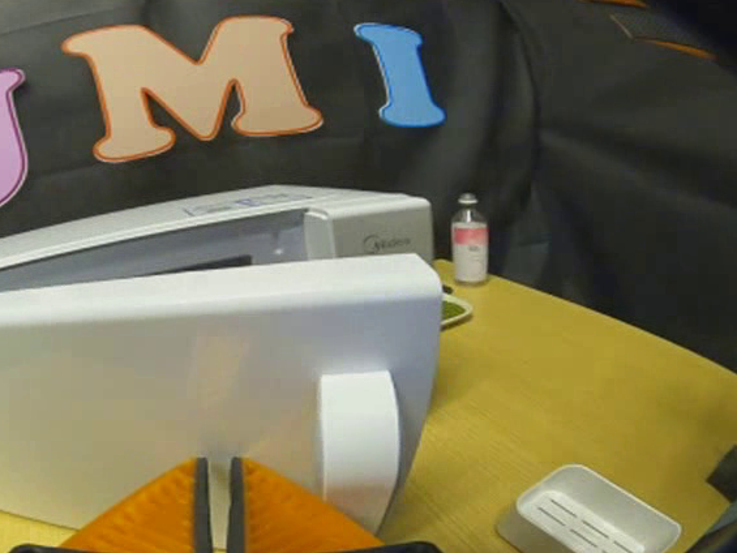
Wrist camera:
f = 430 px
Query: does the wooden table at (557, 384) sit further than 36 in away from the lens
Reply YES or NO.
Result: NO
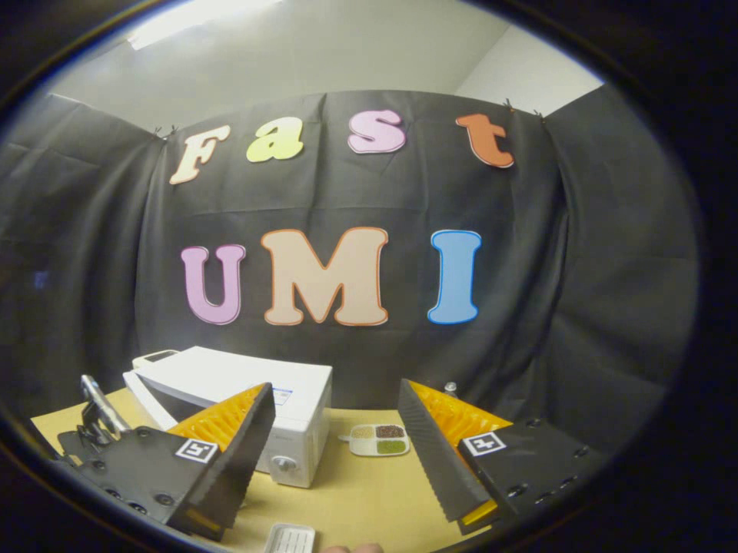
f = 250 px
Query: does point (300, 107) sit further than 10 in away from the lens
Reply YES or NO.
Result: YES
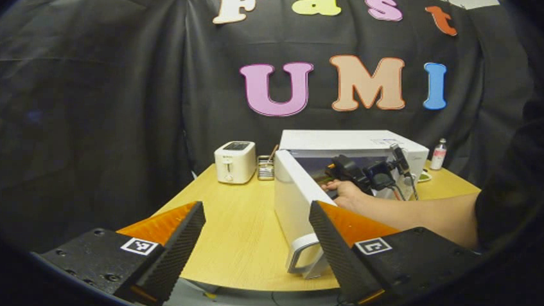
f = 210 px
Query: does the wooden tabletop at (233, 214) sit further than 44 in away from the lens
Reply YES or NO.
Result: NO
